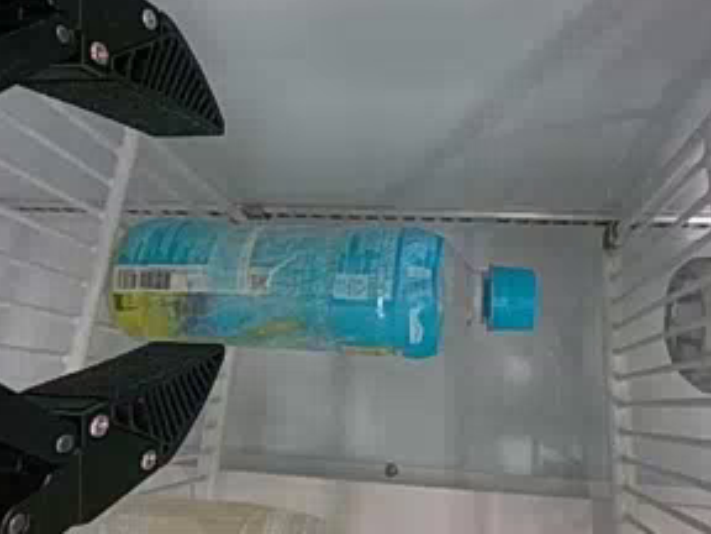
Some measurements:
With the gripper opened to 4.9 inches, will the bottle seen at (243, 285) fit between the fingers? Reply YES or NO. YES.
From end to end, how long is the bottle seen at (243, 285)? 7.8 inches.
